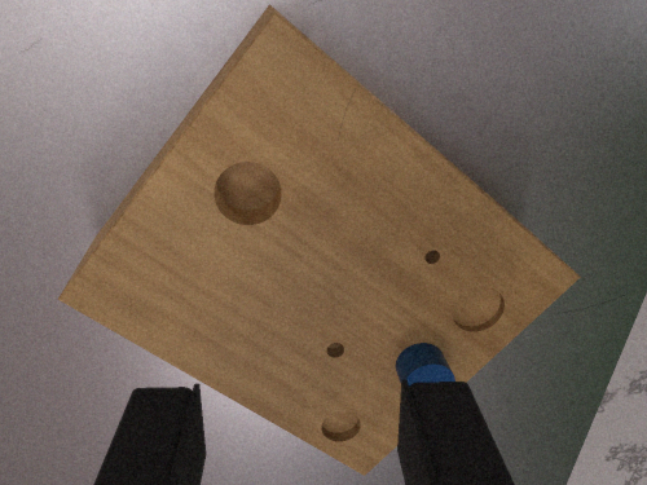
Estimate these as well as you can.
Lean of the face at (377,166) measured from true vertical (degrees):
90 deg
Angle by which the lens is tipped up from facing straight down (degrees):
26 deg
